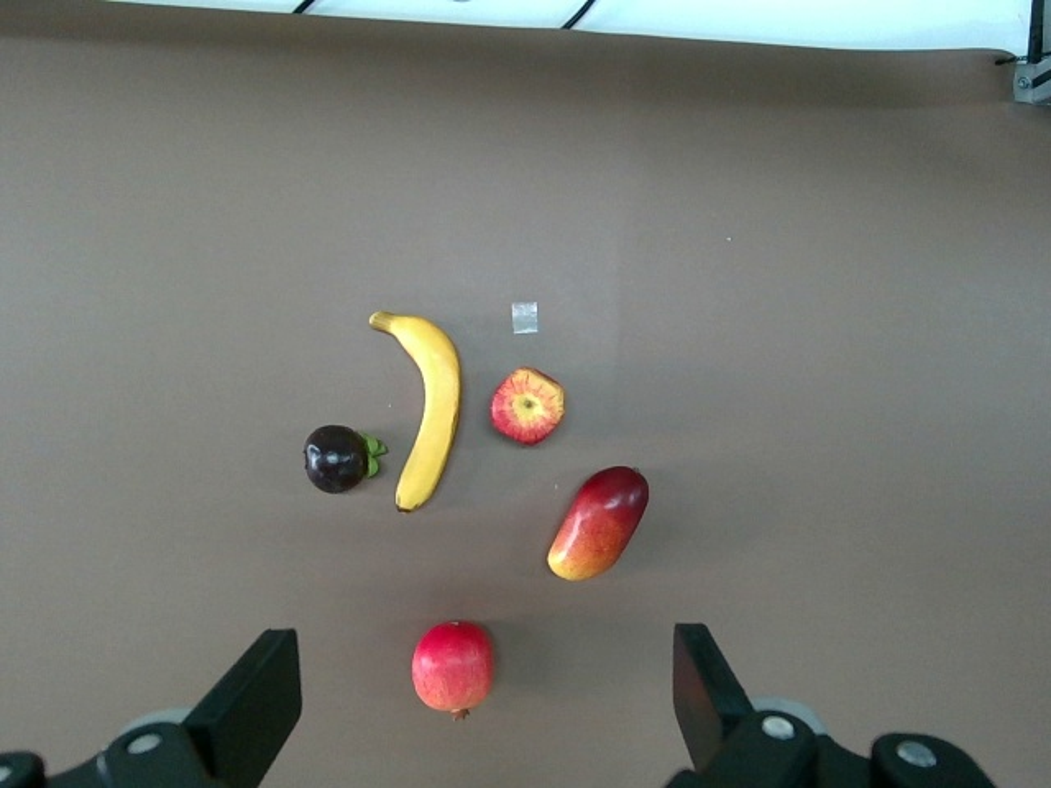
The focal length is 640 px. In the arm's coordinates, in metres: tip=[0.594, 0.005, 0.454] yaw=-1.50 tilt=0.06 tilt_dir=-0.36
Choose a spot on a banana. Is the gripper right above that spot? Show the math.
Banana: pixel (431, 411)
Spot straight below the gripper: (510, 447)
Offset right in the image: about -0.072 m
Offset up in the image: about 0.039 m
Image right, in the arm's axes = (cos(yaw), sin(yaw)) = (cos(-1.50), sin(-1.50)) = (0.071, -0.997)
Image up, in the arm's axes = (-sin(yaw), cos(yaw)) = (0.997, 0.071)
Move = offset right * image right + offset up * image up = -0.072 * (0.071, -0.997) + 0.039 * (0.997, 0.071) = (0.034, 0.075) m
New position = tip + move = (0.594, 0.005) + (0.034, 0.075) = (0.628, 0.080) m
Distance to move = sqrt(0.034^2 + 0.075^2) = 0.082 m
Lined up (within 0.02 m)? 0.082 >= 0.02, so no
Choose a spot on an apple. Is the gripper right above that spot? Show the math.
Apple: pixel (527, 406)
Spot straight below the gripper: (510, 447)
Offset right in the image: about 0.017 m
Offset up in the image: about 0.043 m
Image right, in the arm's axes = (cos(yaw), sin(yaw)) = (cos(-1.50), sin(-1.50)) = (0.071, -0.997)
Image up, in the arm's axes = (-sin(yaw), cos(yaw)) = (0.997, 0.071)
Move = offset right * image right + offset up * image up = 0.017 * (0.071, -0.997) + 0.043 * (0.997, 0.071) = (0.044, -0.014) m
New position = tip + move = (0.594, 0.005) + (0.044, -0.014) = (0.638, -0.009) m
Distance to move = sqrt(0.044^2 + (-0.014)^2) = 0.046 m
Lined up (within 0.02 m)? 0.046 >= 0.02, so no
